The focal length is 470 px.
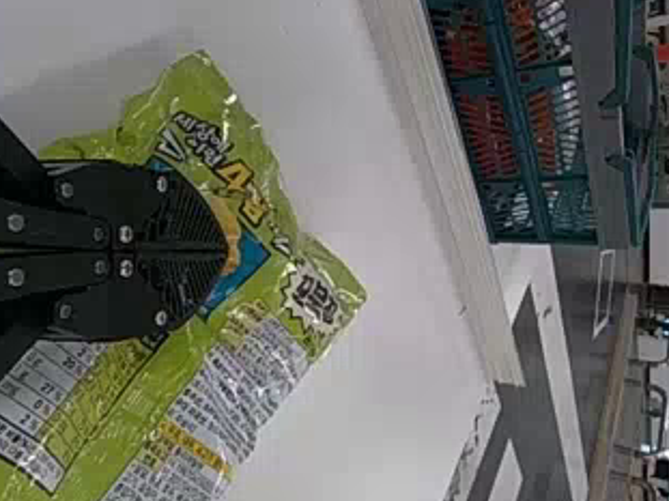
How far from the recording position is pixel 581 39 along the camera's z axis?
334mm

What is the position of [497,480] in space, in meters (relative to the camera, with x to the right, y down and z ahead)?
(1.024, 1.441, 2.855)

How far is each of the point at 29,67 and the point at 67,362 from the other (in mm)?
117

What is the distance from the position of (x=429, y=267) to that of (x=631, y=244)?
0.21m

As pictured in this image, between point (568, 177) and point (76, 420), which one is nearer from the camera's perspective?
point (76, 420)

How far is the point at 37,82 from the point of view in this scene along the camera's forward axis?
0.19 m

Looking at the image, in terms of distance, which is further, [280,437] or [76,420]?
[280,437]

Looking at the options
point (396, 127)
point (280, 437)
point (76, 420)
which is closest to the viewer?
point (76, 420)

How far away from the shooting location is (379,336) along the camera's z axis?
0.39 metres

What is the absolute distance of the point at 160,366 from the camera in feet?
0.69

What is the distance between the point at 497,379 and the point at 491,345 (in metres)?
0.06

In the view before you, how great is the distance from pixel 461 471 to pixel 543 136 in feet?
7.88

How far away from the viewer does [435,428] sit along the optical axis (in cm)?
47.1

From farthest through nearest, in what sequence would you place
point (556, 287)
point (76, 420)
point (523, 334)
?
point (556, 287) > point (523, 334) > point (76, 420)

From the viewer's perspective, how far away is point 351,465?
14.33 inches

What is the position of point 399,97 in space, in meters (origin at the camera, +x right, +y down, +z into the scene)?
(0.053, -0.125, 0.377)

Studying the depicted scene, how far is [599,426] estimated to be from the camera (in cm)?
587.8

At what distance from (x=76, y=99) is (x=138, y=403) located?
131 millimetres

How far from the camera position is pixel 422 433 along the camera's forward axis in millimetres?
452

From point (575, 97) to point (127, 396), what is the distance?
0.39 m

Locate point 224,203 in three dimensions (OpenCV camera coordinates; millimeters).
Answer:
(-52, -23, 228)

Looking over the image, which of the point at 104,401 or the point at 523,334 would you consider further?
the point at 523,334

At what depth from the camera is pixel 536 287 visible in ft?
10.77
